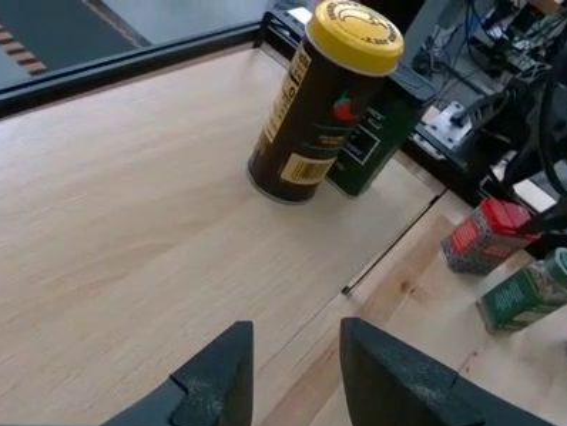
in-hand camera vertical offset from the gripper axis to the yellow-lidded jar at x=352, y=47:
Up 76 millimeters
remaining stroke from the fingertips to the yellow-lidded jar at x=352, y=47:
146 millimeters
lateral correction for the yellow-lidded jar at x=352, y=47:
Right
